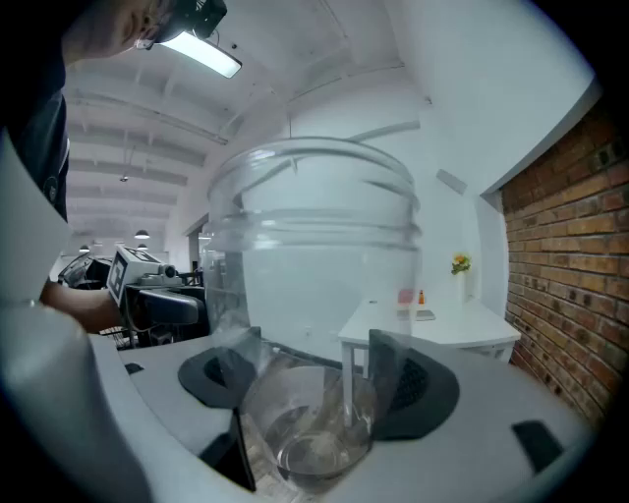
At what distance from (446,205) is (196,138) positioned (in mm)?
4208

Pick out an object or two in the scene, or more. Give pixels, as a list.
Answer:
- clear cup [313, 294]

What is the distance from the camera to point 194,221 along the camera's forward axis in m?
2.983

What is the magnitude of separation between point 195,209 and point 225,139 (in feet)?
6.068

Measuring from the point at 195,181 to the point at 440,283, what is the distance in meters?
5.026

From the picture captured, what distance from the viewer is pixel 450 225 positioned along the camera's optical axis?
0.812m

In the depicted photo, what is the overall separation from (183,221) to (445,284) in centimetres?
565.6

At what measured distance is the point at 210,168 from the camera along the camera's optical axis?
8.260ft

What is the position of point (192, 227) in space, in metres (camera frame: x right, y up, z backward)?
(-3.138, 0.646, -3.163)

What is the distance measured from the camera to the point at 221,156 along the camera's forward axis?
2.283 meters

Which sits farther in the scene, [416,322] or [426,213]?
[426,213]

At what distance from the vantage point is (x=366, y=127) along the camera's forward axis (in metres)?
1.029

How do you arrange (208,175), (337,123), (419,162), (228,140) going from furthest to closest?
(208,175) → (228,140) → (337,123) → (419,162)

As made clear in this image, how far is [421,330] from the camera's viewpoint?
53.5 centimetres

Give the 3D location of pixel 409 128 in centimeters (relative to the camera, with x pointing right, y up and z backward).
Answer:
(79.1, 103.6, -89.1)

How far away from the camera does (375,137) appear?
105.1 cm

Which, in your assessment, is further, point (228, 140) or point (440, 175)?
point (228, 140)

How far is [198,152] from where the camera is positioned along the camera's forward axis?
2.562m
